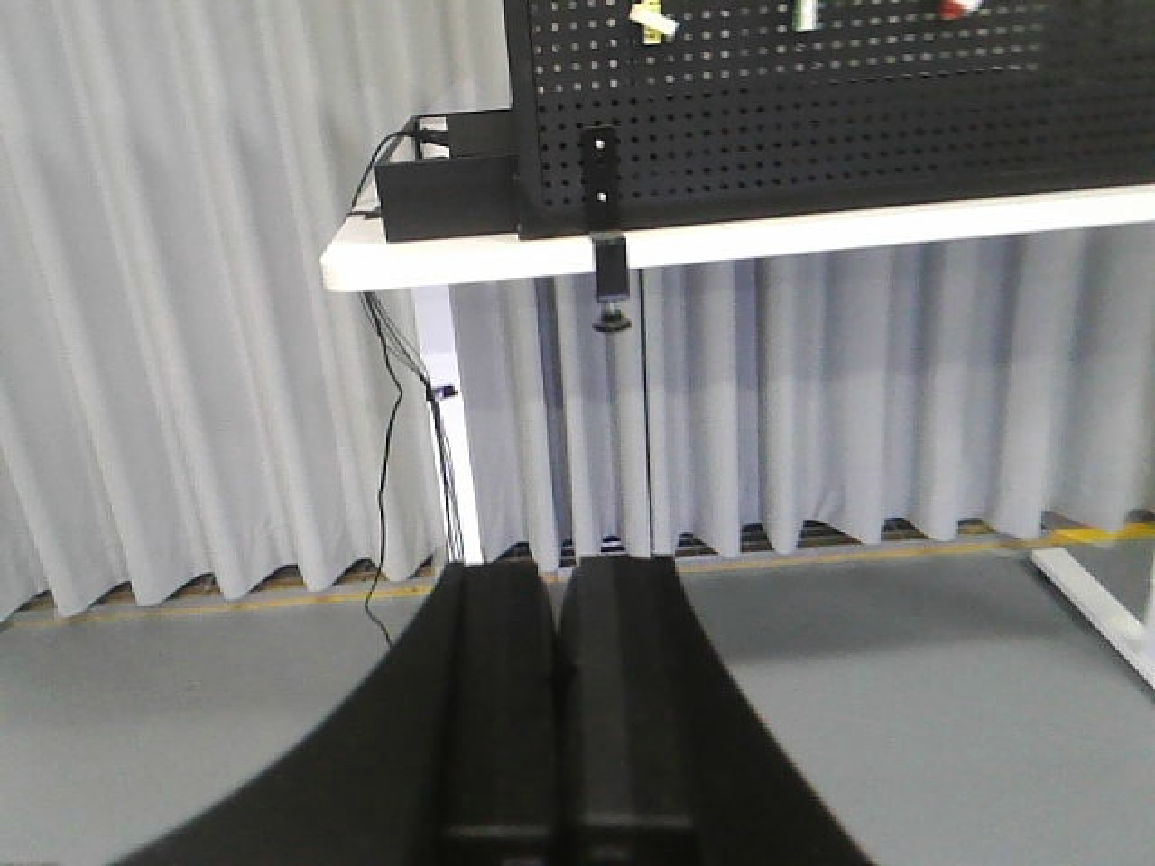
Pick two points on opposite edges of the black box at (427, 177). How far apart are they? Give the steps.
True size ≈ 12.7 cm
Opposite edges: (377, 181), (515, 170)
Size in the image = sqrt((515 - 377)^2 + (181 - 170)^2) = 138 px
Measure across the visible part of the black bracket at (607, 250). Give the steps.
True size ≈ 18.2 cm
Opposite edges: (597, 126), (614, 331)
Size in the image = sqrt((614 - 597)^2 + (331 - 126)^2) = 206 px
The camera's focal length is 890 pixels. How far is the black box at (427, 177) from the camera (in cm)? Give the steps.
Distance = focal length * true size / size in the image = 890 * 12.7 / 138 = 81.9 cm
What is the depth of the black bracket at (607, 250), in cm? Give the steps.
Distance = focal length * true size / size in the image = 890 * 18.2 / 206 = 78.6 cm
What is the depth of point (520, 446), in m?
1.663
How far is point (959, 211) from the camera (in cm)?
80.3
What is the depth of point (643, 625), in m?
0.097
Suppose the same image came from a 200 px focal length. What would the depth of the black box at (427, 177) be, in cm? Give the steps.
Distance = focal length * true size / size in the image = 200 * 12.7 / 138 = 18.4 cm
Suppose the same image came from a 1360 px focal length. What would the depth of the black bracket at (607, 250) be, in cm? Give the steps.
Distance = focal length * true size / size in the image = 1360 * 18.2 / 206 = 120.2 cm
